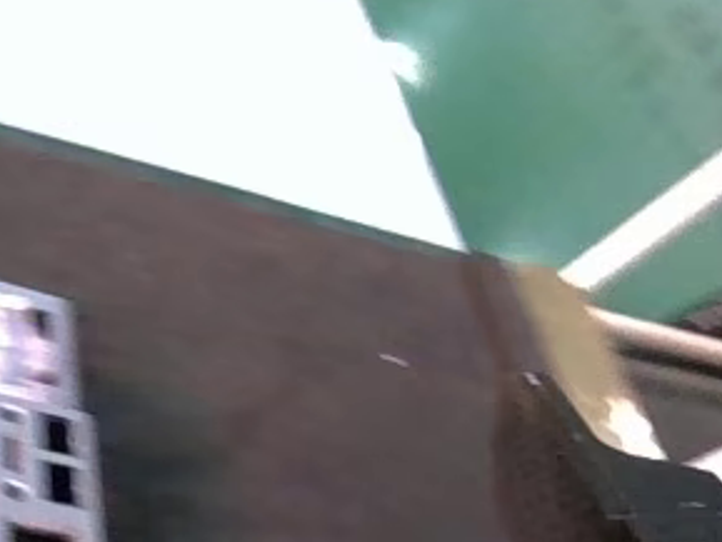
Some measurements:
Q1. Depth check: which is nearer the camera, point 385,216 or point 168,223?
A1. Point 168,223.

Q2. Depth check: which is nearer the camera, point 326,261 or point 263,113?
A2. Point 326,261.

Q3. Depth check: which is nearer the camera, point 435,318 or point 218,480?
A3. Point 218,480.

